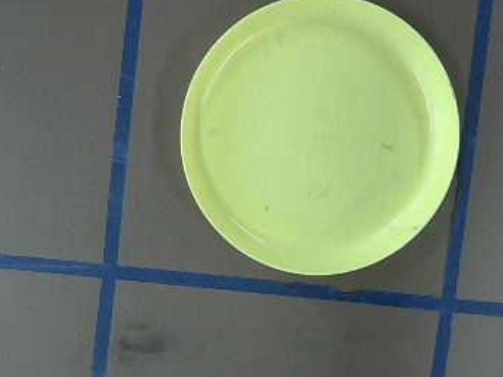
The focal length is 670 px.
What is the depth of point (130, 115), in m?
0.457
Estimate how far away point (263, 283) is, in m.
0.468
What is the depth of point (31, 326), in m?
0.466
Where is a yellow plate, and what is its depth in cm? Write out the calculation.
Pixel: (320, 130)
Opposite edges: (180, 135), (459, 135)
Apparent size = 459 - 180 = 279 px
Actual size ≈ 18.7 cm
Distance = focal length × actual size / apparent size = 670 × 18.7 / 279 = 44.9 cm
